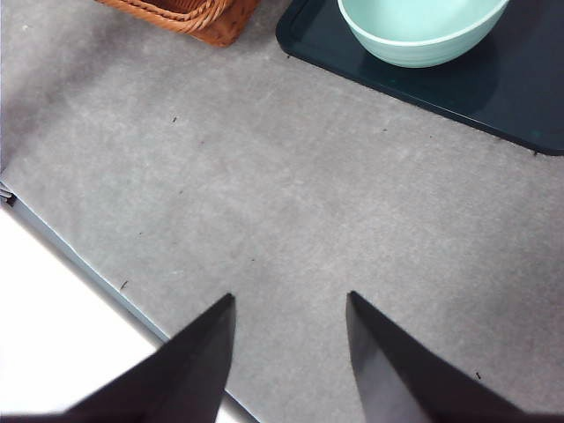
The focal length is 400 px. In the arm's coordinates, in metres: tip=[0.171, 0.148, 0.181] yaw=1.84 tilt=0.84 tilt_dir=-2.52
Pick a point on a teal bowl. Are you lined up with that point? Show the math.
Teal bowl: at (408, 33)
Going straight down, the gripper lands at: (374, 345)
Offset right in the image ≈ 0.047 m
Offset up in the image ≈ 0.236 m
Image right, in the arm's axes = (cos(yaw), sin(yaw)) = (cos(1.84), sin(1.84)) = (-0.266, 0.964)
Image up, in the arm's axes = (-sin(yaw), cos(yaw)) = (-0.964, -0.266)
Move = offset right × image right + offset up × image up = 0.047 × (-0.266, 0.964) + 0.236 × (-0.964, -0.266) = (-0.240, -0.017) m
New position = tip + move = (0.171, 0.148) + (-0.240, -0.017) = (-0.069, 0.131) m
Length of the move = √((-0.240)² + (-0.017)²) = 0.241 m
Lined up (within 0.02 m)? 0.241 ≥ 0.02, so no
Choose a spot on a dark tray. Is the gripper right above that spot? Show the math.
Dark tray: at (502, 88)
Going straight down, the gripper lands at: (374, 345)
Offset right in the image ≈ 0.106 m
Offset up in the image ≈ 0.172 m
Image right, in the arm's axes = (cos(yaw), sin(yaw)) = (cos(1.84), sin(1.84)) = (-0.266, 0.964)
Image up, in the arm's axes = (-sin(yaw), cos(yaw)) = (-0.964, -0.266)
Move = offset right × image right + offset up × image up = 0.106 × (-0.266, 0.964) + 0.172 × (-0.964, -0.266) = (-0.194, 0.056) m
New position = tip + move = (0.171, 0.148) + (-0.194, 0.056) = (-0.023, 0.204) m
Length of the move = √((-0.194)² + 0.056²) = 0.202 m
Lined up (within 0.02 m)? 0.202 ≥ 0.02, so no
